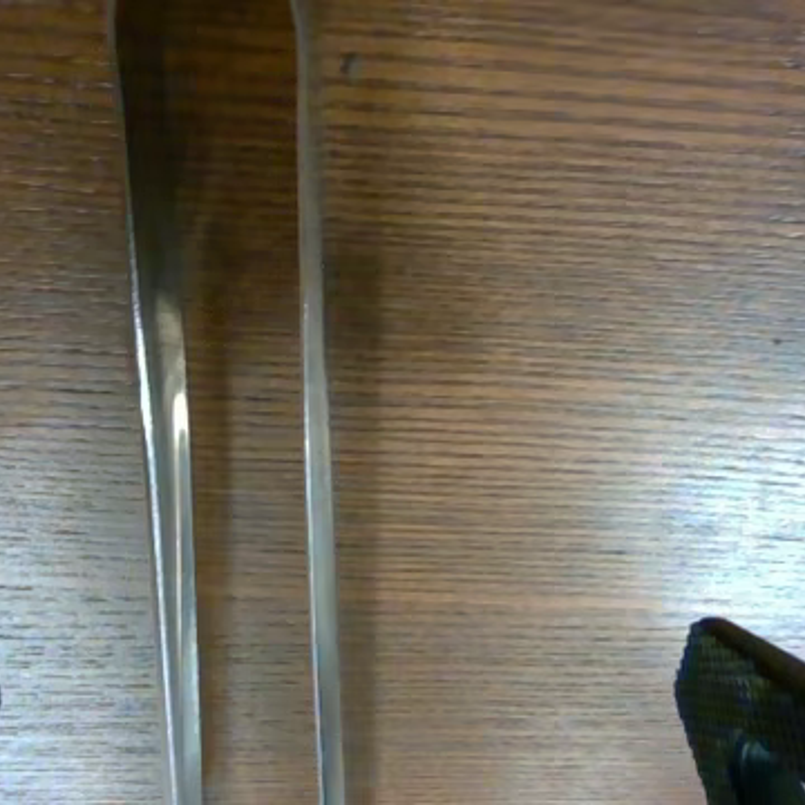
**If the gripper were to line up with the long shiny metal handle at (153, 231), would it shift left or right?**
left

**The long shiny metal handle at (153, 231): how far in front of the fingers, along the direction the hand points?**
3.4 centimeters

